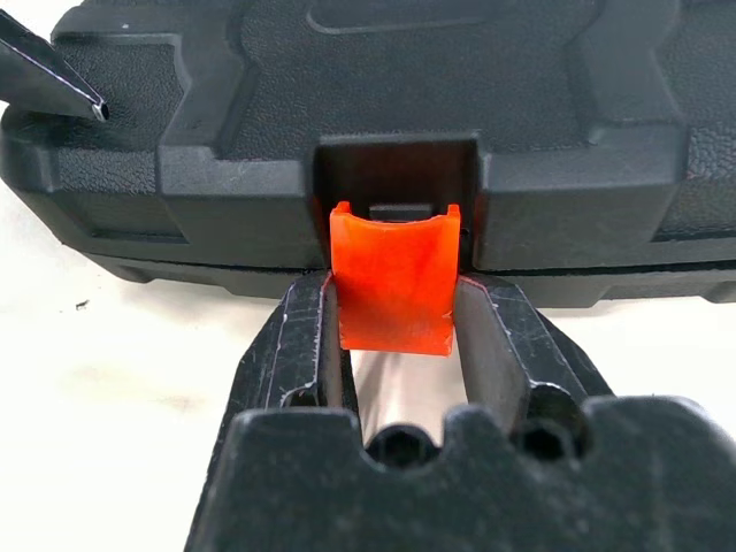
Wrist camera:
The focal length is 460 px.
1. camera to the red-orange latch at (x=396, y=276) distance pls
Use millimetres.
Maybe 101 mm.
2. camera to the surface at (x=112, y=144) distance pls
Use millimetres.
Maybe 109 mm.
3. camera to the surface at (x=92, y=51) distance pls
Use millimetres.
Maybe 131 mm.
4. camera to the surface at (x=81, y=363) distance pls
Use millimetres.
Maybe 147 mm.
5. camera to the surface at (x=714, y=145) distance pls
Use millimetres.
Maybe 88 mm.
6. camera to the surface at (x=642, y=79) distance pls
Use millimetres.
Maybe 95 mm.
